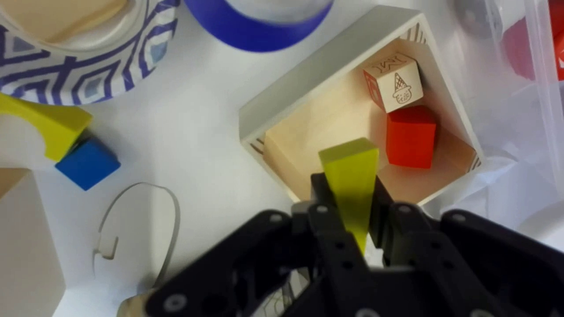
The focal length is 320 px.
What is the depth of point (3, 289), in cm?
22.6
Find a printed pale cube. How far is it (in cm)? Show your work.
Position in the image: (392, 78)
Edge pixels: (384, 58), (405, 105)
Apparent span = √((405 - 384)² + (105 - 58)²) = 51 px
Physical span ≈ 3.9 cm
Depth = focal length · physical span / apparent span = 320 · 3.9 / 51 = 24.5 cm
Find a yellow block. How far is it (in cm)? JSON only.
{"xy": [349, 160], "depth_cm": 14.3}
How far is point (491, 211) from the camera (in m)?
0.29
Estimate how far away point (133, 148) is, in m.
0.26
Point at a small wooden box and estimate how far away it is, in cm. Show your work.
Position in the image: (316, 111)
Edge pixels: (313, 53), (424, 202)
Apparent span = √((424 - 313)² + (202 - 53)²) = 186 px
Physical span ≈ 14.1 cm
Depth = focal length · physical span / apparent span = 320 · 14.1 / 186 = 24.3 cm
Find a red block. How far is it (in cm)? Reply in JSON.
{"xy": [412, 122], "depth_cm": 24.9}
